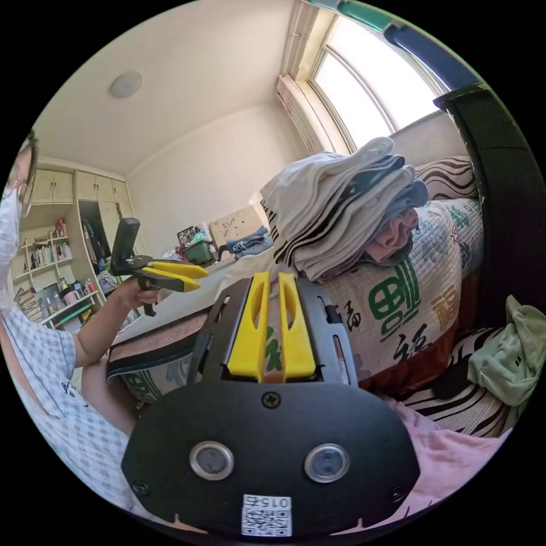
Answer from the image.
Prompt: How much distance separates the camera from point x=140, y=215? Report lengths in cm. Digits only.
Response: 277.2

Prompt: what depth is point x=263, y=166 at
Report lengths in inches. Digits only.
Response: 114.2

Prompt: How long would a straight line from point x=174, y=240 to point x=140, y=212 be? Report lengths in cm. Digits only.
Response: 120.8

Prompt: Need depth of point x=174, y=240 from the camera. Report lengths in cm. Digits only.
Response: 303.6

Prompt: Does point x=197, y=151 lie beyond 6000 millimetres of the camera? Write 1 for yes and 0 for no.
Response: 0

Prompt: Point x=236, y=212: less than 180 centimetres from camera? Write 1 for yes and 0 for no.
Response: 0

